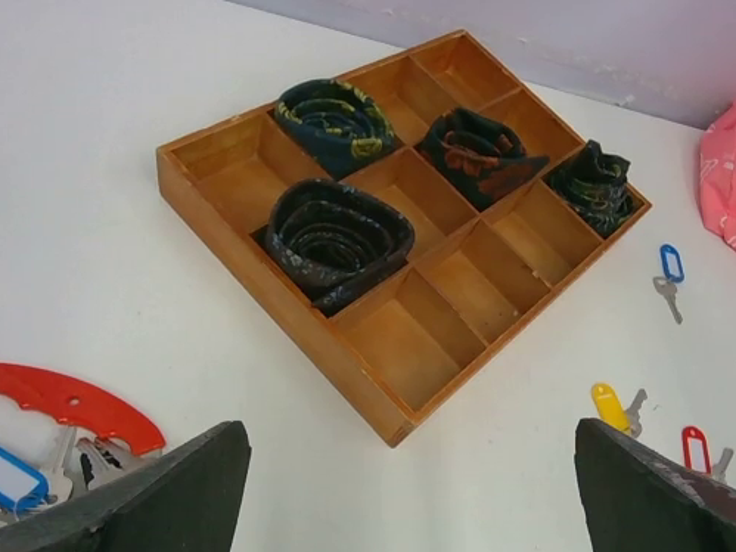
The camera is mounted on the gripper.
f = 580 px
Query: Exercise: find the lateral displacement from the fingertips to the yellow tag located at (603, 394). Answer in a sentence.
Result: Laterally, the yellow tag located at (603, 394) lies away from the gripper tips by 158 mm to the right.
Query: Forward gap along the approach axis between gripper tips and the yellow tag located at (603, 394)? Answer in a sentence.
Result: Looking down the gripper's axis, the fingertips are behind the yellow tag located at (603, 394) by 195 mm.
